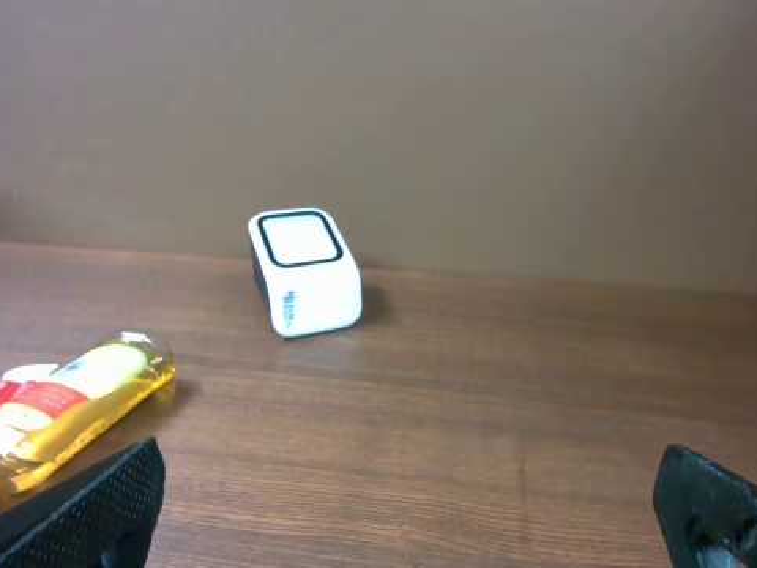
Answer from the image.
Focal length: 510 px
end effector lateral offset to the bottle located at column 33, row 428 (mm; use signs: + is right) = -228
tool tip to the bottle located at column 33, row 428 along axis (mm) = 167
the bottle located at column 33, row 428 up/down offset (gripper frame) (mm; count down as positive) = 135
